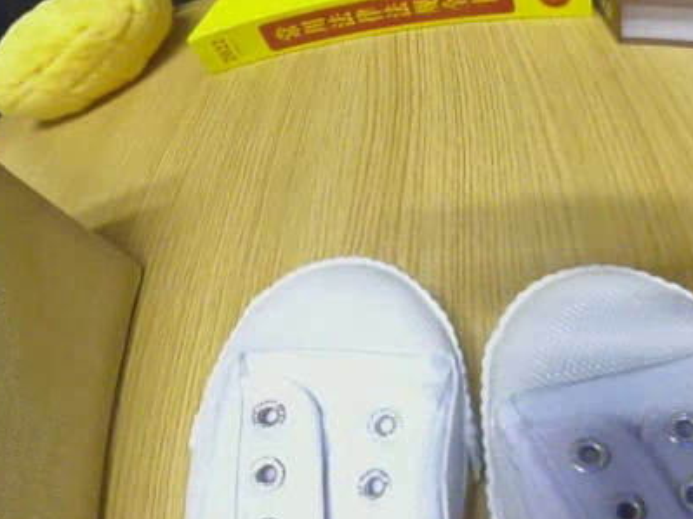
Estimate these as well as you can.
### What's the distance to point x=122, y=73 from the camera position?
It's 43.9 cm away.

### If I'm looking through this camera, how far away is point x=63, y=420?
20.4 cm or so.

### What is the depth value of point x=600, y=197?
I'd estimate 22.4 cm.

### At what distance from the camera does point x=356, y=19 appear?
The camera is 36.1 cm from point x=356, y=19.

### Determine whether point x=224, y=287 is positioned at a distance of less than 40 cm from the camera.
Yes.

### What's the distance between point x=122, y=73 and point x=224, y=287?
Looks like 30.3 cm.

